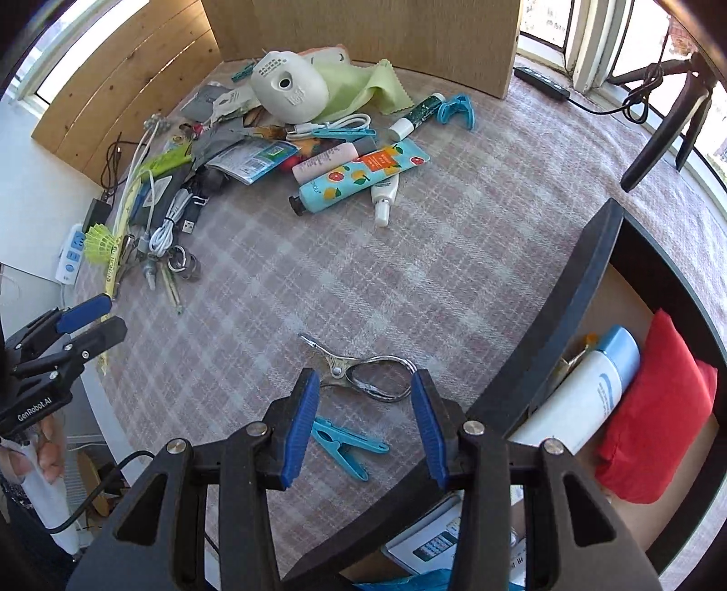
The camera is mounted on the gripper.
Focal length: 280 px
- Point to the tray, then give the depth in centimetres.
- <586, 296>, 11 centimeters
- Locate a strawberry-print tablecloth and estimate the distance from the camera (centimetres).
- This photo doesn't show any strawberry-print tablecloth.
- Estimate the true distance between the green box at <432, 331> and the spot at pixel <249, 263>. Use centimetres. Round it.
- There isn't a green box in this view.
